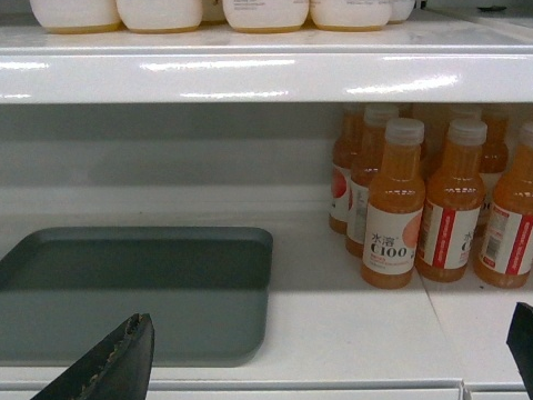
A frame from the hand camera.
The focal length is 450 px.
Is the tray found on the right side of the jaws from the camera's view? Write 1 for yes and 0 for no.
0
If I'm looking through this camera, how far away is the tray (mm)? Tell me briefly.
Approximately 509 mm.
